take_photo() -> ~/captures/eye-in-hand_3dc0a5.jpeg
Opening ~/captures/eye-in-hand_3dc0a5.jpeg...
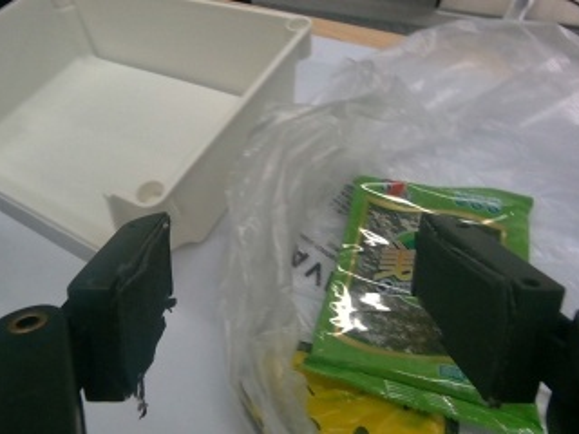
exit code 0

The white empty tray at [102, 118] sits 36.4 cm from the camera.
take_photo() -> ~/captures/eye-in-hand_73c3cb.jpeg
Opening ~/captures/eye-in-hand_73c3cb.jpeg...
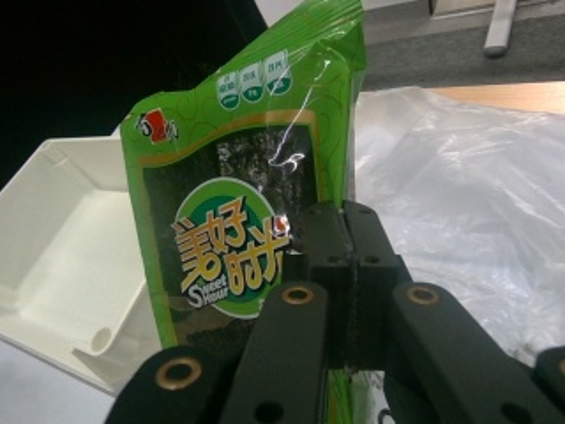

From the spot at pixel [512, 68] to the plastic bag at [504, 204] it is 124.1 cm.
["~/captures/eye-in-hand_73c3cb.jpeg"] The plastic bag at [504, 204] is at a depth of 22.4 cm.
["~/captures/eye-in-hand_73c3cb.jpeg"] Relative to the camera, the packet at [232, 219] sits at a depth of 13.7 cm.
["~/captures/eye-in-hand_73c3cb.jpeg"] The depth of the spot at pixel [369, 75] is 146.6 cm.
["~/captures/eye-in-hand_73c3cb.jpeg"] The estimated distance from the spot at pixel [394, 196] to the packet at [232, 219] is 20.6 cm.
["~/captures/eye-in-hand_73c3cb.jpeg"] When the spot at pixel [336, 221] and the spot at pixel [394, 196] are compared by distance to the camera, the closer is the spot at pixel [336, 221].
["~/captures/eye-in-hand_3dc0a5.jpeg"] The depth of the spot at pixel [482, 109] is 28.9 cm.
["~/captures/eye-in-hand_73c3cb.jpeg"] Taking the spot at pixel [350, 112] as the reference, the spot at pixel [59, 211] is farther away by 37.6 cm.
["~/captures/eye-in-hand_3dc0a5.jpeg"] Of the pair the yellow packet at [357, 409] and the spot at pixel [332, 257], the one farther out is the spot at pixel [332, 257].
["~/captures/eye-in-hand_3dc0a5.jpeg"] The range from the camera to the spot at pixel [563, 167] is 28.8 cm.
